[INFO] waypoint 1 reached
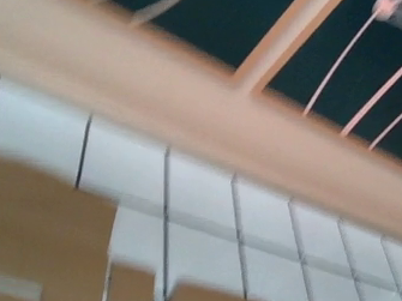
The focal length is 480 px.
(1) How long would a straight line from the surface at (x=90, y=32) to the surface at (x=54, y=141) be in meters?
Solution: 0.122m
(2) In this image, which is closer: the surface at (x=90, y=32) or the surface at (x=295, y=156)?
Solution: the surface at (x=90, y=32)
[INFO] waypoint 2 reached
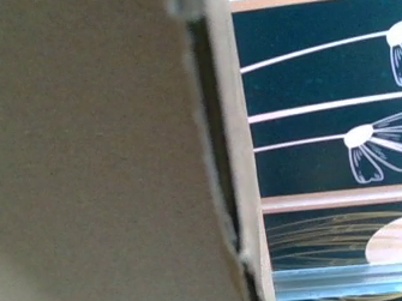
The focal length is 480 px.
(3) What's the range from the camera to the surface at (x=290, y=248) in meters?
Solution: 0.773m
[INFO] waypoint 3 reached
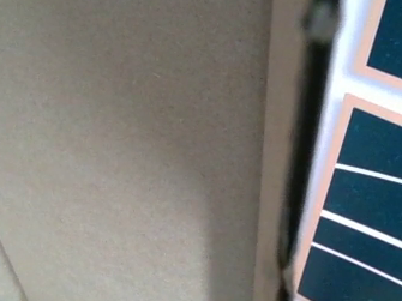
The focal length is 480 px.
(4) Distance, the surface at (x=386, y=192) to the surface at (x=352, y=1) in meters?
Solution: 0.188m
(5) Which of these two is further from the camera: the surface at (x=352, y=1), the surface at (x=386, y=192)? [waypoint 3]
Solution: the surface at (x=386, y=192)
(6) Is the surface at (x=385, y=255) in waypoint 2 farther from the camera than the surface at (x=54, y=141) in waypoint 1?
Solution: yep
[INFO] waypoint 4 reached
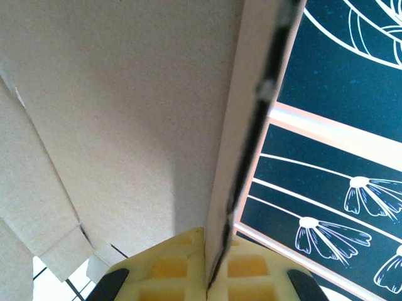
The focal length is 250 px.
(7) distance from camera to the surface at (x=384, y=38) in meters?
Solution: 0.284m
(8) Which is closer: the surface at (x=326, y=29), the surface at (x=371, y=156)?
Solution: the surface at (x=326, y=29)
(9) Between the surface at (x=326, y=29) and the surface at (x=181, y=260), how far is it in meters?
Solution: 0.341m
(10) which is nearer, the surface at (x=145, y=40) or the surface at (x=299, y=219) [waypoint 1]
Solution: the surface at (x=145, y=40)
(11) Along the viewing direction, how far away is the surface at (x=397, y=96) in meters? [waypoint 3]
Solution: 0.392m
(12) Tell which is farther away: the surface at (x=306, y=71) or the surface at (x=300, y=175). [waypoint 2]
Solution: the surface at (x=300, y=175)
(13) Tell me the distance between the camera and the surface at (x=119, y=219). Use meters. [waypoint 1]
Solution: 0.485m
